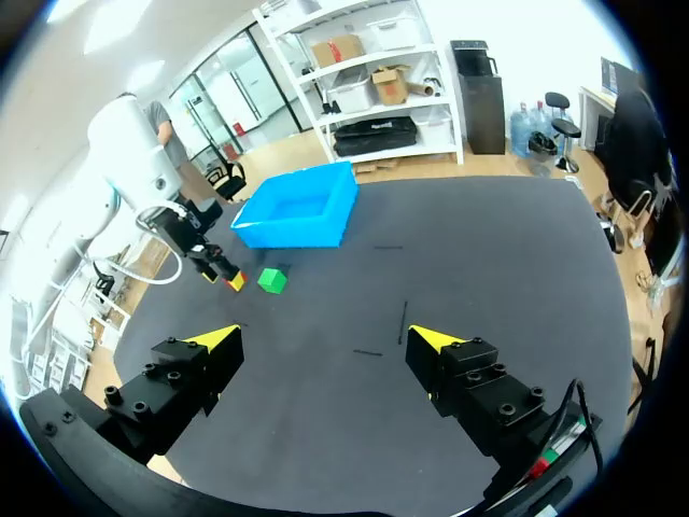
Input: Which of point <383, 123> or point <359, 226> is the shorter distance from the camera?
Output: point <359, 226>
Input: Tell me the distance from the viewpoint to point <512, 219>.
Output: 280 mm
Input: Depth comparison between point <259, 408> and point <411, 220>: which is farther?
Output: point <411, 220>
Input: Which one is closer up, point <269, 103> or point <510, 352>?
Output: point <510, 352>
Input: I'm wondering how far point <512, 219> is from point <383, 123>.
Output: 1787 mm
